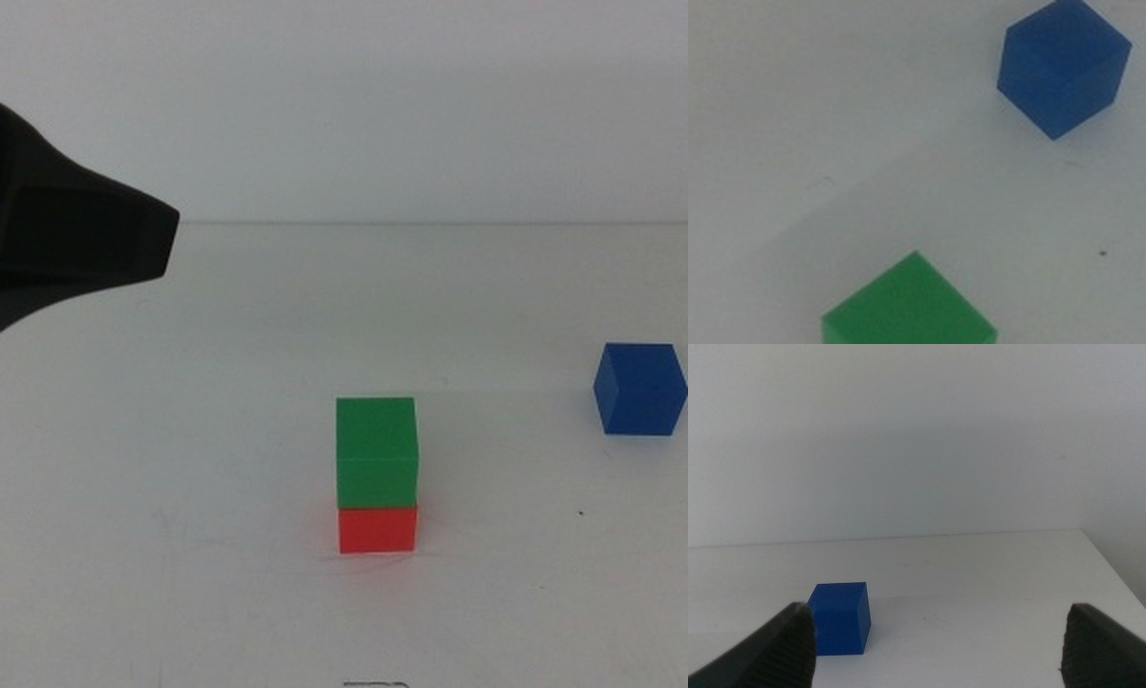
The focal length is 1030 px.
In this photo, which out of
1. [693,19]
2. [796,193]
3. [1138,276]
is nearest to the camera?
[1138,276]

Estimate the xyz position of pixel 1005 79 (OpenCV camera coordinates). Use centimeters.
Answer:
(5.2, -5.5, 61.6)

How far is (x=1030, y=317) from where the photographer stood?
0.528m

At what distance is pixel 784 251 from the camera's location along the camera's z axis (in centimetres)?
55.6

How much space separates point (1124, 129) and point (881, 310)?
25.9 centimetres

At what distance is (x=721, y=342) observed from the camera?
0.521 m

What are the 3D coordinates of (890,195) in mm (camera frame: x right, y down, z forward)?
(-15, 13, 579)

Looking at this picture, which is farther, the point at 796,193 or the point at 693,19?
the point at 693,19

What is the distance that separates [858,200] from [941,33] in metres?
0.140

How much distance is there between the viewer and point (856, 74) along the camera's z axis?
2.093ft

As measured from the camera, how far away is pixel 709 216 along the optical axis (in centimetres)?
57.0

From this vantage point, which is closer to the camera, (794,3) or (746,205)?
(746,205)

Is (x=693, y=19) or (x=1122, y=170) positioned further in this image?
(x=693, y=19)

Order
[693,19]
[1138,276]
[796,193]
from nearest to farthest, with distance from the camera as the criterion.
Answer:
[1138,276]
[796,193]
[693,19]

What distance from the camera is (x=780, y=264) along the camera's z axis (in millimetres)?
551

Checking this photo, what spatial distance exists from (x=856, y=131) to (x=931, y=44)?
8.5cm

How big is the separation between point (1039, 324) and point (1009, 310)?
0.017 m

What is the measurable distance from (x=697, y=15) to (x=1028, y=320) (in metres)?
0.295

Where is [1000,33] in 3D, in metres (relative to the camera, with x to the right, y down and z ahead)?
(0.053, -0.088, 0.660)

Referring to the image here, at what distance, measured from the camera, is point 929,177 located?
1.928ft

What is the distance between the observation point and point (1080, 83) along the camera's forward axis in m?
0.576

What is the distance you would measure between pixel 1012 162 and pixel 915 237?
77 millimetres

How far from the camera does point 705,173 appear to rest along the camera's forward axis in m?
0.590
